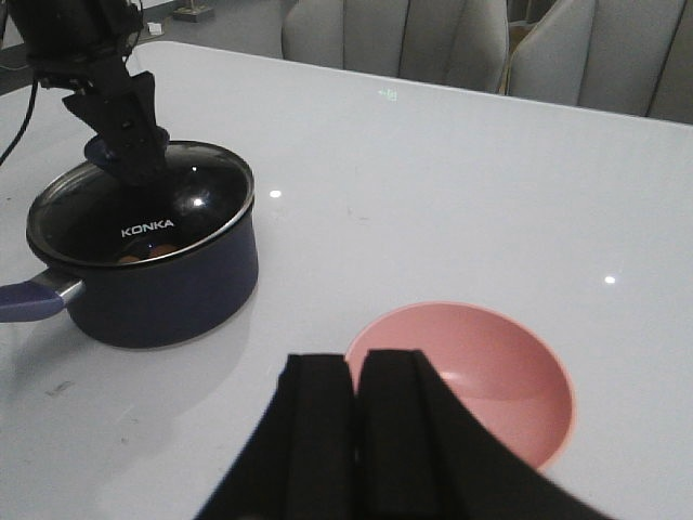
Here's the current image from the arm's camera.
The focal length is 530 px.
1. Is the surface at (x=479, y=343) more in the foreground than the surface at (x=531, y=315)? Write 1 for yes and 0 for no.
1
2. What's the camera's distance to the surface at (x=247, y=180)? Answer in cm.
45.4 centimeters.
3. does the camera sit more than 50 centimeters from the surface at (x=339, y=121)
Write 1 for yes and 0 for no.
1
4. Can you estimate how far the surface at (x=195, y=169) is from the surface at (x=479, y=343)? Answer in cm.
29.2 centimeters.
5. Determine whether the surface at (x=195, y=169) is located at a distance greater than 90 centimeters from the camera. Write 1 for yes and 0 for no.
0
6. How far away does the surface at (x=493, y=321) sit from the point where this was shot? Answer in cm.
36.1 centimeters.
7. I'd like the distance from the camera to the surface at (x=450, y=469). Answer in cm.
7.2 centimeters.
